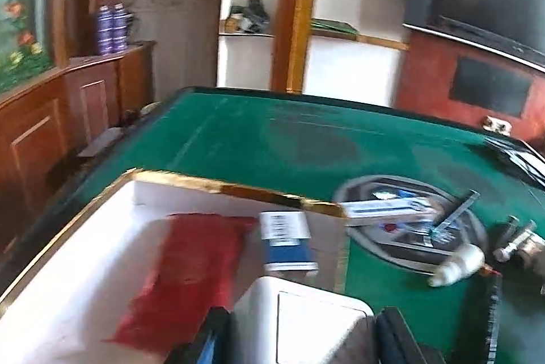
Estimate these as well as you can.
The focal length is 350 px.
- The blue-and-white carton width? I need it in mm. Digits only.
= 37
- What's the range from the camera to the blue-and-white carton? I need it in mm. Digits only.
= 279
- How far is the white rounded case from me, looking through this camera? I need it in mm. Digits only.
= 92
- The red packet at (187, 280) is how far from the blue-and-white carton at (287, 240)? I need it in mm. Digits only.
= 84
